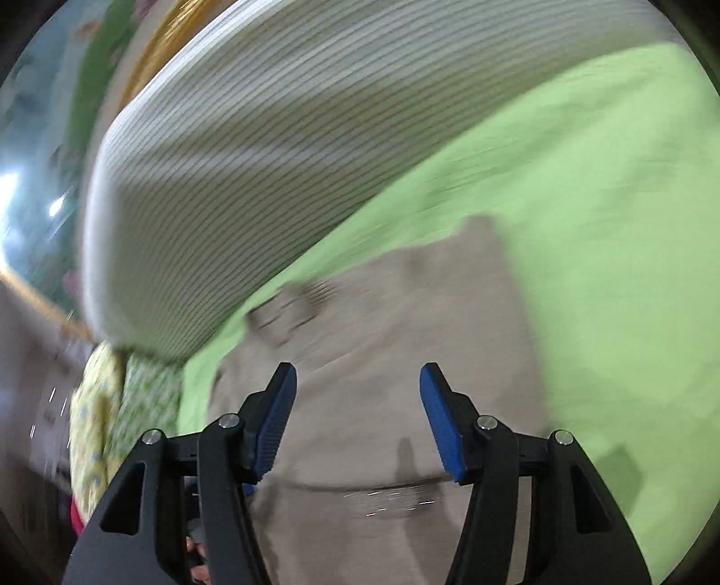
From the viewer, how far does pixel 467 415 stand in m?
0.08

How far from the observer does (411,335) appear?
223 millimetres

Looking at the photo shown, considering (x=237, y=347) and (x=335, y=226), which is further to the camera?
(x=237, y=347)

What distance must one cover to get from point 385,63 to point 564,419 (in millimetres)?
316

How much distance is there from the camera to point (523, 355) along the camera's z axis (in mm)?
159

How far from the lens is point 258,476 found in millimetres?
62

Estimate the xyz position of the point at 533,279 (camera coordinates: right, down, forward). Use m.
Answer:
(0.127, -0.014, 0.175)

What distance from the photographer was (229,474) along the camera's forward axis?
0.173 feet

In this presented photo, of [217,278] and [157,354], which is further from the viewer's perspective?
[157,354]

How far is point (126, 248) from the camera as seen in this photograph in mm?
301

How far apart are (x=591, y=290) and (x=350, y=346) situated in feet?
0.70

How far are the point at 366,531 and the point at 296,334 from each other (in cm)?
22.8

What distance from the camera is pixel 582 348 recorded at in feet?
0.43

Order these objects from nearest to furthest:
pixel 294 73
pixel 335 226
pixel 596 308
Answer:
pixel 596 308 → pixel 294 73 → pixel 335 226

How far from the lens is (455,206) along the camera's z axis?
0.25 meters

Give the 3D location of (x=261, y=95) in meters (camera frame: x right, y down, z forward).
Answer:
(-0.094, -0.195, 0.201)

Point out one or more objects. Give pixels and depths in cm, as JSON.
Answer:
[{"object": "lime-green sheet", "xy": [584, 189], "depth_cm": 15.7}, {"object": "pillow", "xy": [252, 180], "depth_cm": 27.0}]

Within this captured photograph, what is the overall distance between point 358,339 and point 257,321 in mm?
191
